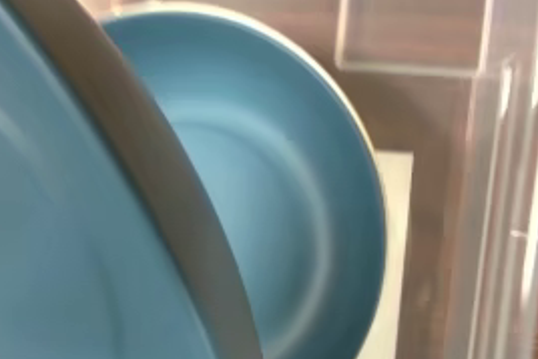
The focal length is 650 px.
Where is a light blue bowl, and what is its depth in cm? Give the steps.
Position in the image: (257, 111)
Endpoints: (199, 4), (360, 347)
Size in pixels = sqrt((360 - 199)**2 + (347 - 4)**2) = 379 px
Actual size ~ 16.3 cm
Depth = focal length * actual size / size in pixels = 650 * 16.3 / 379 = 28.0 cm
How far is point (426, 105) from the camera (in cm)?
31.7
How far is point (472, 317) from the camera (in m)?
0.314
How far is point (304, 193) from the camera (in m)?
0.304
